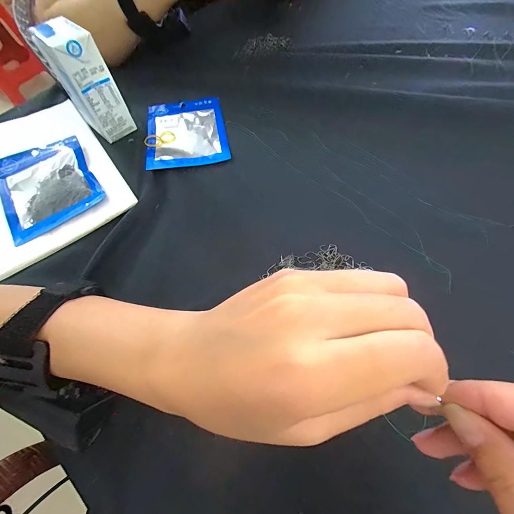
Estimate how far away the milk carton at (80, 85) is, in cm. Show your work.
Opposite edges: (48, 20), (123, 138)
Actual span ≈ 16.2 cm
Span in pixels = √((123 − 48)² + (138 − 20)²) = 140 px
Focal length ≈ 270 px
Distance from the camera = focal length × actual span / span in pixels = 270 × 16.2 / 140 = 31.2 cm
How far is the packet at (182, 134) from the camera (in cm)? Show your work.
Opposite edges: (144, 141), (228, 141)
Actual span ≈ 10.7 cm
Span in pixels = 228 − 144 = 84 px
Distance from the camera = focal length × actual span / span in pixels = 270 × 10.7 / 84 = 34.4 cm
